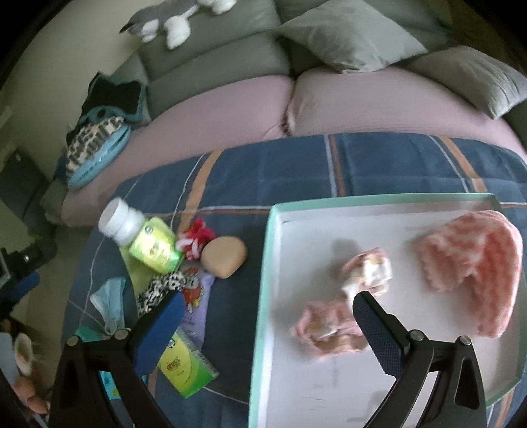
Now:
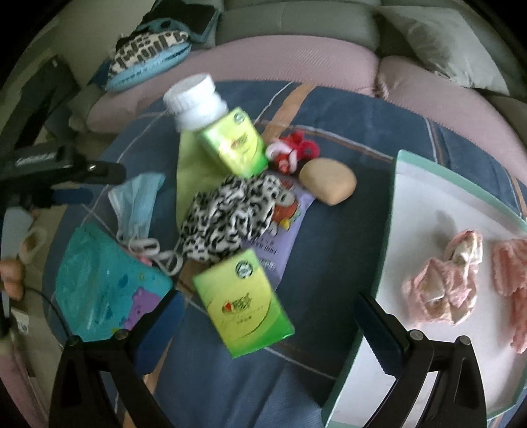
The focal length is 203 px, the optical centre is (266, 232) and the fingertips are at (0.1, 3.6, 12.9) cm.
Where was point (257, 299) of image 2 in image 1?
[183, 359]
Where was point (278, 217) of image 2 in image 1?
[191, 299]
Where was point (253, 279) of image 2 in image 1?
[176, 347]
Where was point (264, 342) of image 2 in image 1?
[199, 385]
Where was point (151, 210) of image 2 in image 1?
[121, 309]
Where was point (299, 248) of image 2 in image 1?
[211, 317]
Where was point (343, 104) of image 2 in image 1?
[240, 166]
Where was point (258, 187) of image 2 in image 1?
[166, 285]
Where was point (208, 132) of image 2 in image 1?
[133, 247]
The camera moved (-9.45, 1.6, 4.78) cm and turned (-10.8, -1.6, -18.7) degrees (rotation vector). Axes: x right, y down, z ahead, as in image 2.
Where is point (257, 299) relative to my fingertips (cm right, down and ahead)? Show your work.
In image 1: (183, 359)
Lens distortion: too large to triangulate
Estimated depth: about 11.8 cm
Right of the camera = (x - centre x) * depth / focal length = (257 - 266) * 11.8 / 203 = -0.5 cm
Down from the camera = (y - centre y) * depth / focal length = (299 - 232) * 11.8 / 203 = 3.9 cm
From the fingertips = (right, down, depth) - fingertips = (-0.5, 3.9, 11.8) - (0.1, 3.6, 12.9) = (-0.6, 0.3, -1.1) cm
Is that point where the fingertips would close? yes
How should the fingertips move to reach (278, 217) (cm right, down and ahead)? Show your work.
In image 1: (191, 299)
Lens distortion: too large to triangulate
Estimated depth: about 15.5 cm
Right of the camera = (x - centre x) * depth / focal length = (278 - 266) * 15.5 / 203 = 0.9 cm
Down from the camera = (y - centre y) * depth / focal length = (217 - 232) * 15.5 / 203 = -1.1 cm
From the fingertips = (right, down, depth) - fingertips = (0.9, -1.1, 15.5) - (0.1, 3.6, 12.9) = (0.8, -4.7, 2.6) cm
Is that point where the fingertips would close? no
